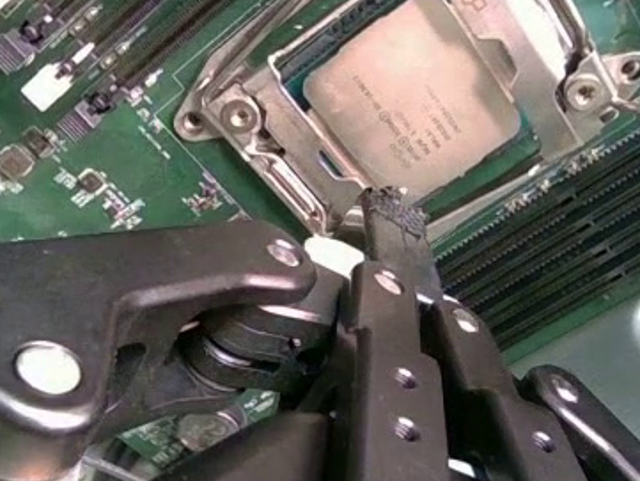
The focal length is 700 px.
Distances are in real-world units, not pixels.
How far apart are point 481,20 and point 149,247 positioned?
94 millimetres

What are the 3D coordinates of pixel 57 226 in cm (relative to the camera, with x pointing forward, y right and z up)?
(19.5, -7.2, 0.4)

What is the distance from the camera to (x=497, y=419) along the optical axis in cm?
9.4

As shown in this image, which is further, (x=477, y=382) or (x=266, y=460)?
(x=477, y=382)

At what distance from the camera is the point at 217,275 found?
10.0cm

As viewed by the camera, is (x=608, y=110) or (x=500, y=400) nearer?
(x=500, y=400)

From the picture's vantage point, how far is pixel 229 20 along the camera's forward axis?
0.546ft

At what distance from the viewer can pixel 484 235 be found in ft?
0.638

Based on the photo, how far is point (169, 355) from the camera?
0.108 metres

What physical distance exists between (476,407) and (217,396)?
43 mm

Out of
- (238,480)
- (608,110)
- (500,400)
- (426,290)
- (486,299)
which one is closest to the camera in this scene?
(238,480)

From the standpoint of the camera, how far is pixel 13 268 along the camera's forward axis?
8.2 cm

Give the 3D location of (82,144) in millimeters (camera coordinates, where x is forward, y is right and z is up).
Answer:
(183, -61, 25)

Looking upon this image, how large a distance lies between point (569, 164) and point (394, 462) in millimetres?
130

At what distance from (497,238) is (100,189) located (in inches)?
4.29

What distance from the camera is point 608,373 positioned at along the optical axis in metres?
0.194

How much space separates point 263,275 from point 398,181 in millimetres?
82

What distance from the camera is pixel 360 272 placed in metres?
0.124

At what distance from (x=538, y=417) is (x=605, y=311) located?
0.407ft

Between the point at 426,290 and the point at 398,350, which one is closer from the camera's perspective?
the point at 398,350

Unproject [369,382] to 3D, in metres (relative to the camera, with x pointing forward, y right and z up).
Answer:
(0.090, 0.006, -0.019)

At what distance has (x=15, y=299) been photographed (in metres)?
0.078

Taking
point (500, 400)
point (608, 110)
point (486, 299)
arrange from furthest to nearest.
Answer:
1. point (486, 299)
2. point (608, 110)
3. point (500, 400)
